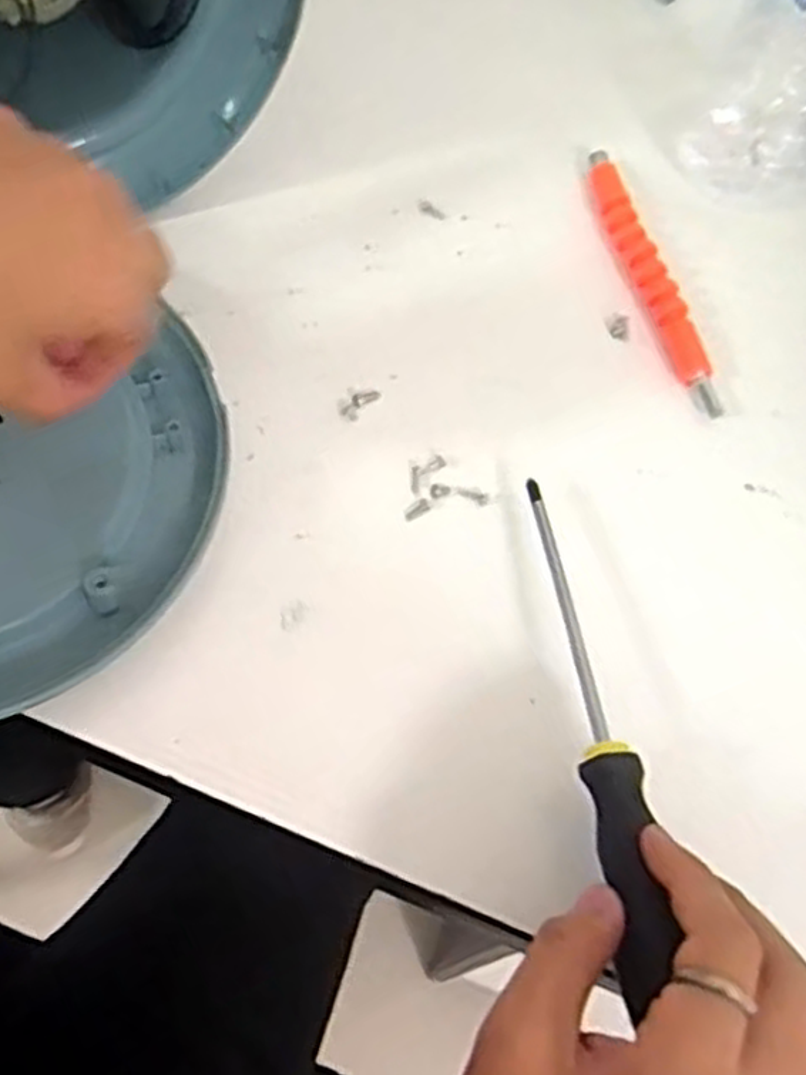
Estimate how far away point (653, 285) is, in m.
0.49
